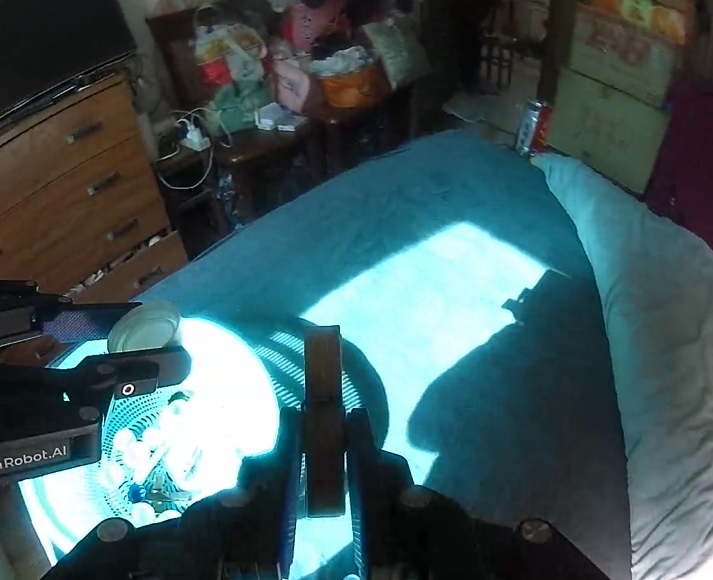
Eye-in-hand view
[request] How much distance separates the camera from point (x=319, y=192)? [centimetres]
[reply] 93.4 cm
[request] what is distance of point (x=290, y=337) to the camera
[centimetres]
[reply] 64.5 cm
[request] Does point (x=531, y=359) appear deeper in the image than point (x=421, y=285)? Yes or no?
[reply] no
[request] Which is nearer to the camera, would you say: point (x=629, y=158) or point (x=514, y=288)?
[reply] point (x=514, y=288)
